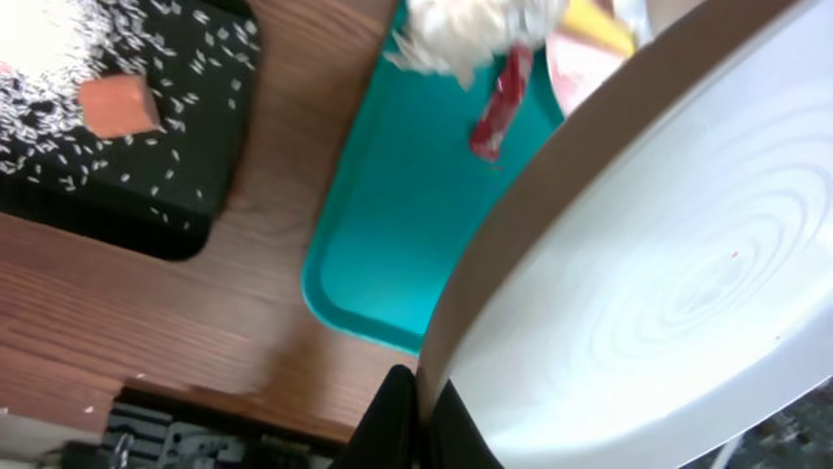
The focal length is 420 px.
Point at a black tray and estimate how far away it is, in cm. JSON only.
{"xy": [143, 196], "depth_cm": 32.3}
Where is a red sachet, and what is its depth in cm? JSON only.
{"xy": [499, 100], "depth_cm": 31.4}
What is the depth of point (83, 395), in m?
0.372
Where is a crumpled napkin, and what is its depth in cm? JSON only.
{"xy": [475, 26], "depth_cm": 25.5}
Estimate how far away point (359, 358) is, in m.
0.390
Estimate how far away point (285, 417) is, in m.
0.402
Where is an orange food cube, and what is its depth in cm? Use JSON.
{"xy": [120, 100], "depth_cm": 28.1}
